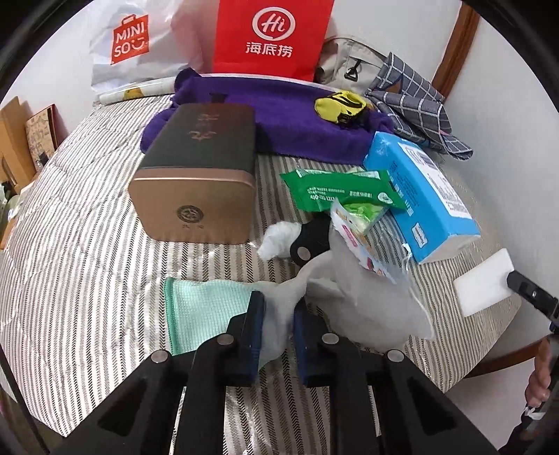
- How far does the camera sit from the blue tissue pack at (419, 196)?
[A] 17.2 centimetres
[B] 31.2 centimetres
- A
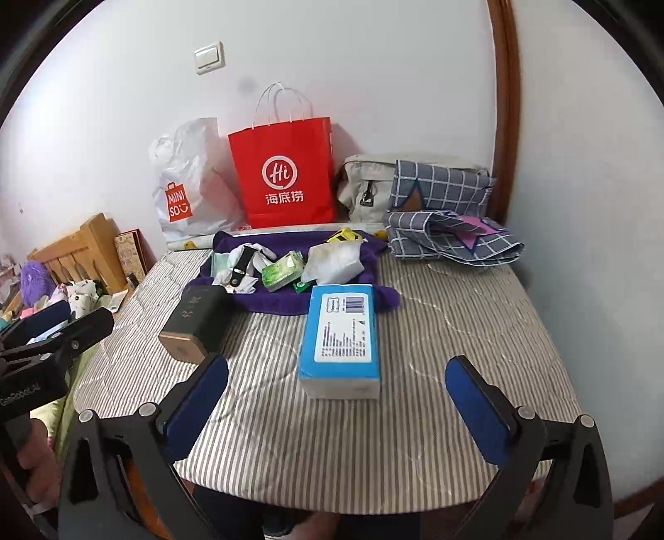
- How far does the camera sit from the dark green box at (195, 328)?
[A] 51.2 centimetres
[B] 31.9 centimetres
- B
